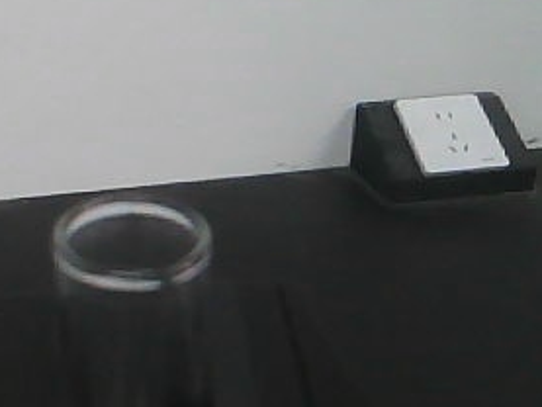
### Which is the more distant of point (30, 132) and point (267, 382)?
point (30, 132)

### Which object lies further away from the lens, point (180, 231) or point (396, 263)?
point (396, 263)

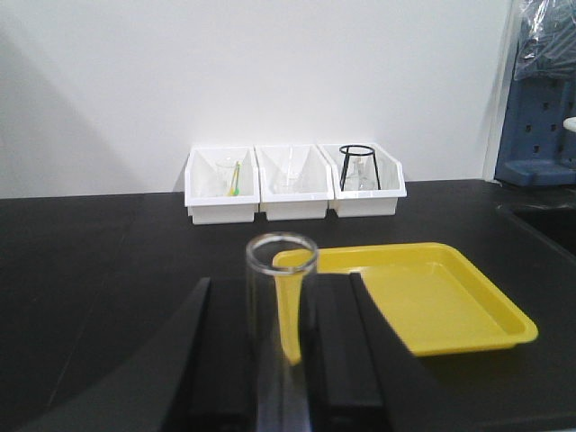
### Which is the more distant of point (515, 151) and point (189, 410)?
point (515, 151)

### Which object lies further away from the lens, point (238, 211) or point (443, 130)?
point (443, 130)

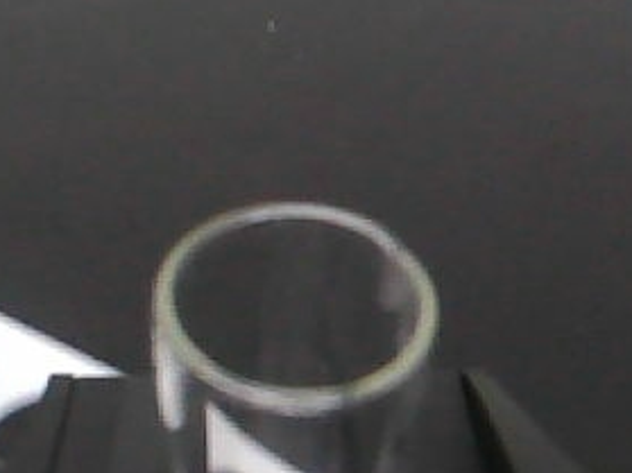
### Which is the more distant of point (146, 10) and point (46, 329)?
point (146, 10)

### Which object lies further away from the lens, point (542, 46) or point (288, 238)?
point (542, 46)

